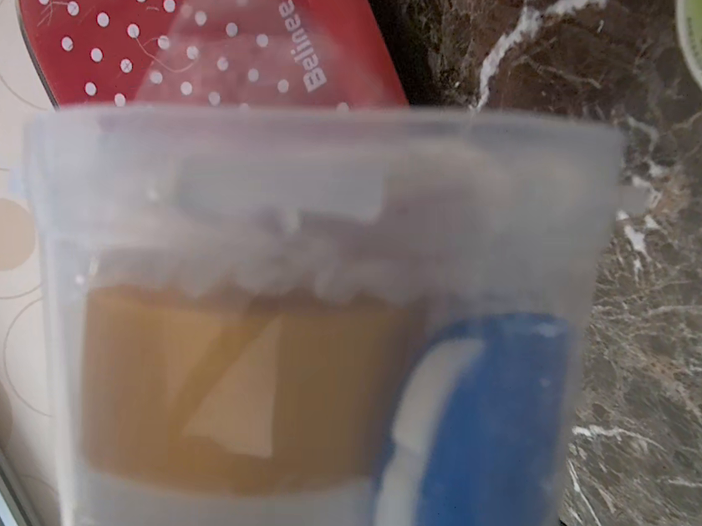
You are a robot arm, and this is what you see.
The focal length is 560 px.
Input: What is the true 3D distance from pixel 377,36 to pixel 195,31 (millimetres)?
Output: About 95 millimetres.
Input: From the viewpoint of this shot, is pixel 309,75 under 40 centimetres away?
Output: Yes.
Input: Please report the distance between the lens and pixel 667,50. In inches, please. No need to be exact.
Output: About 7 inches.
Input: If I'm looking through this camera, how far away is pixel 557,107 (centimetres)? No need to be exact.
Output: About 22 centimetres.
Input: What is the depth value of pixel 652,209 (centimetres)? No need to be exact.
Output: About 20 centimetres.
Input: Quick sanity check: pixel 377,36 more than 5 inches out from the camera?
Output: Yes.
